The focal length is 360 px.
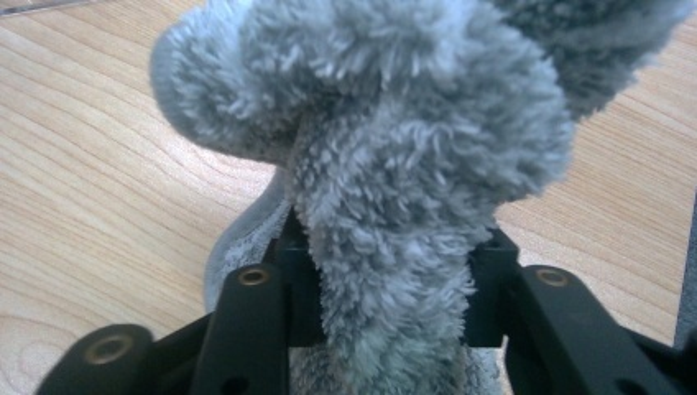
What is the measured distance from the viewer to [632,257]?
5.80 inches

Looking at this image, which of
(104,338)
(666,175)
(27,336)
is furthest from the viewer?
(666,175)

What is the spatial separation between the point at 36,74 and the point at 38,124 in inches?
1.12

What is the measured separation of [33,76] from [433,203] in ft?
0.667

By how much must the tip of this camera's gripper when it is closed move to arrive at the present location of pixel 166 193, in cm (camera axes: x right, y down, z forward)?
(-8.5, -0.8, 3.8)

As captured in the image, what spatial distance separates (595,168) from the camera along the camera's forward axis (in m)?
0.161

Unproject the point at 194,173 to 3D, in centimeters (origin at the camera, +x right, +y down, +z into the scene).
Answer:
(-6.6, -1.0, 15.4)

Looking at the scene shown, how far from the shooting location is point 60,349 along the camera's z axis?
0.420ft

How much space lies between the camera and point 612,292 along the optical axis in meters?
0.142

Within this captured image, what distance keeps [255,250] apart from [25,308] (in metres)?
0.093

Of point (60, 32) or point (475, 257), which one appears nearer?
point (475, 257)

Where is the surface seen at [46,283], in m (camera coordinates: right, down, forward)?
(-0.115, 0.033, 0.136)

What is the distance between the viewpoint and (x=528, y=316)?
6.3cm

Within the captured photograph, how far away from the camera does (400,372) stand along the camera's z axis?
0.075 meters

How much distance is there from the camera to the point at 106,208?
5.78 inches

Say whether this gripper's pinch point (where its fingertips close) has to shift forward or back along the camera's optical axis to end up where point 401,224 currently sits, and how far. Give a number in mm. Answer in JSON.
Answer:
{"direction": "back", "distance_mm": 46}

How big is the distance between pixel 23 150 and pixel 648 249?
0.271m

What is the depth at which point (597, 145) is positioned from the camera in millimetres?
165

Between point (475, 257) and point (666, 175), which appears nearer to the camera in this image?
point (475, 257)

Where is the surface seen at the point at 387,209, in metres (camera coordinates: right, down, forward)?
(0.007, 0.002, 0.066)

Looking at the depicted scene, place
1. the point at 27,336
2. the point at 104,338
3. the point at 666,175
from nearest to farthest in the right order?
the point at 104,338, the point at 27,336, the point at 666,175

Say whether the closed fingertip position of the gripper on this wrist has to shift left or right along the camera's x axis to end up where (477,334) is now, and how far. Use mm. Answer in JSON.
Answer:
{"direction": "right", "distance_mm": 19}

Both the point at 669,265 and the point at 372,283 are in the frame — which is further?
the point at 669,265

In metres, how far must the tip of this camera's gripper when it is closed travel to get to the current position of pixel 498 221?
0.068

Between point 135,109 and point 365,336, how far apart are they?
0.501 feet

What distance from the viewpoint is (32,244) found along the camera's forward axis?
0.141 meters

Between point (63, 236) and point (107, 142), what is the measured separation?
0.043m
